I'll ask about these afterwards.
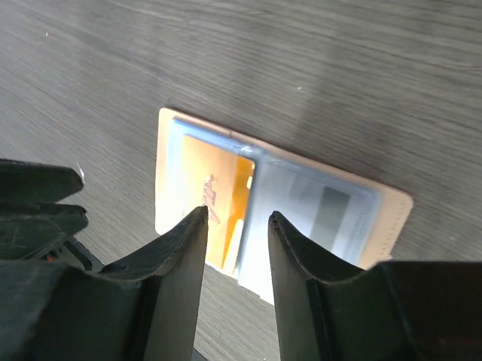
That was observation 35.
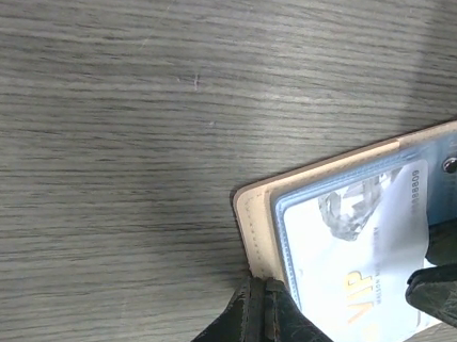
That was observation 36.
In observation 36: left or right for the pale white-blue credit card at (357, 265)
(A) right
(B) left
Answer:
A
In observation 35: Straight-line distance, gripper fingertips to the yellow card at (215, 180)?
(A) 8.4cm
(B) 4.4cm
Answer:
B
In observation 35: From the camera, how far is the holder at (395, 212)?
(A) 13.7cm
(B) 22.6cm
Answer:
A
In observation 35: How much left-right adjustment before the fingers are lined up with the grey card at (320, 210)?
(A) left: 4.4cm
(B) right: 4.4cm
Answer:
B
